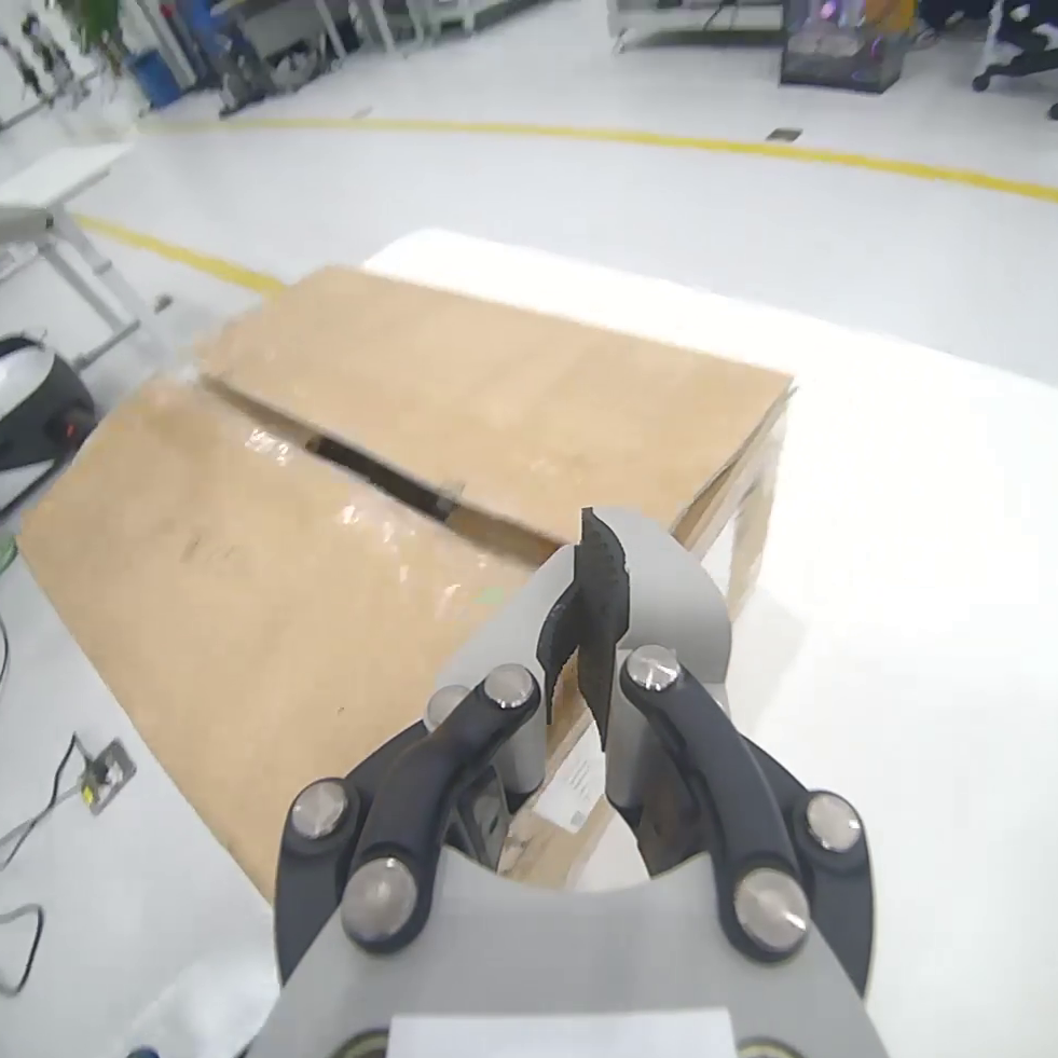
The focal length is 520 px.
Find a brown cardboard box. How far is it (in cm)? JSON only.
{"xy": [269, 610], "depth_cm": 18.2}
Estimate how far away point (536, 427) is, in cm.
20.0
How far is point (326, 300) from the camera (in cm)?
29.6
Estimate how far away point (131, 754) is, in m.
1.01
